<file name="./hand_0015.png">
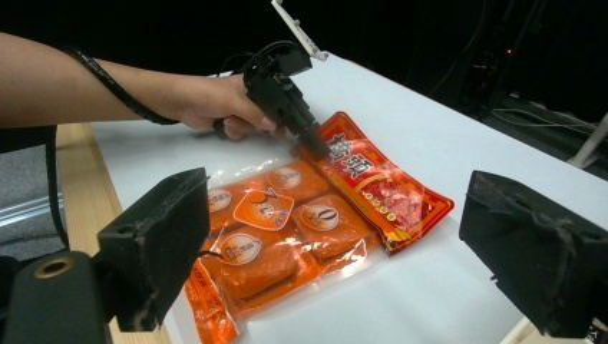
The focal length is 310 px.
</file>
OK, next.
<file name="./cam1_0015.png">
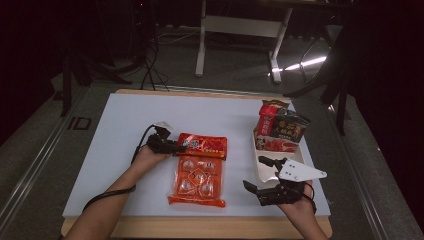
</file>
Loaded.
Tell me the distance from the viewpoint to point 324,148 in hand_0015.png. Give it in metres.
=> About 0.369 meters
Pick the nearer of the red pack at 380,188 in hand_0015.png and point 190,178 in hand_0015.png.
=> Point 190,178 in hand_0015.png
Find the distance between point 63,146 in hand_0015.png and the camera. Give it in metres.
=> About 0.433 meters
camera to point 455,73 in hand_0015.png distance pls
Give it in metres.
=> About 1.521 meters
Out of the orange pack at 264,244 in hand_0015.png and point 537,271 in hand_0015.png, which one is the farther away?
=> The orange pack at 264,244 in hand_0015.png
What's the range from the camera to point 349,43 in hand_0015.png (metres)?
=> About 1.650 meters
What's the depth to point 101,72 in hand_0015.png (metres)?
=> About 0.337 meters
